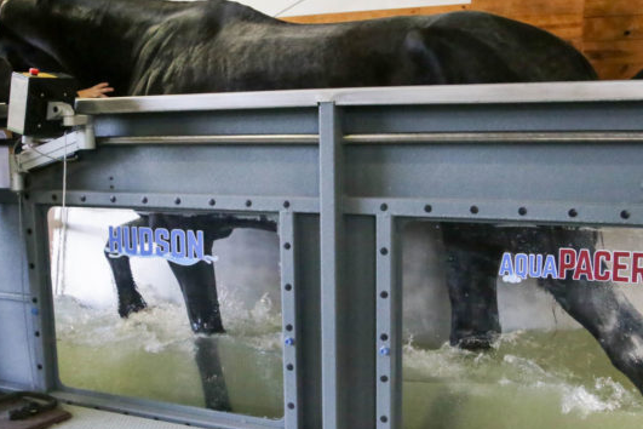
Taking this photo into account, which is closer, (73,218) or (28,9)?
(73,218)

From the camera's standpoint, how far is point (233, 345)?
222 cm

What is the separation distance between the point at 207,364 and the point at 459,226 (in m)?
0.98

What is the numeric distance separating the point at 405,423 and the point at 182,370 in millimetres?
781

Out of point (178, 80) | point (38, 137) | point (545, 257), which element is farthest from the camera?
point (178, 80)

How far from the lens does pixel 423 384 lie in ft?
6.62

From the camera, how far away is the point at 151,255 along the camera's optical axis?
2.23 meters

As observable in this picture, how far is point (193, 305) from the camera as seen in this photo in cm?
225

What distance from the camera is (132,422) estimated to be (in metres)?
2.18

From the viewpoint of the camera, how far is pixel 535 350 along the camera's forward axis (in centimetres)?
192

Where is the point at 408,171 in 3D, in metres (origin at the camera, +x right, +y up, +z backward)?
(0.24, 0.12, -1.86)

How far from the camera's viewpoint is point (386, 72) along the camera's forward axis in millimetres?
2501

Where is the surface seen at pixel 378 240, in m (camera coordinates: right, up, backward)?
(0.16, -0.07, -1.89)

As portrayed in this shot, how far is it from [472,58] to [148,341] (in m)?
1.49

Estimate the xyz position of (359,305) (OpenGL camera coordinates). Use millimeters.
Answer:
(107, -262, -1960)

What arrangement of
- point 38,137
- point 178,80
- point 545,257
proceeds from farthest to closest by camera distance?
point 178,80 > point 38,137 > point 545,257

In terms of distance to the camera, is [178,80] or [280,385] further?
[178,80]

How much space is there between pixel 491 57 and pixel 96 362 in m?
1.75

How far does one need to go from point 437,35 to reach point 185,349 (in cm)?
139

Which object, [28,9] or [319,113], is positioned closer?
[319,113]

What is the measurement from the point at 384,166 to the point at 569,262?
21.3 inches

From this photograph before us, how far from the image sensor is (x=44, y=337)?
7.92 feet

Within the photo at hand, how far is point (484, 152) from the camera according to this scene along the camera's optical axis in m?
1.78
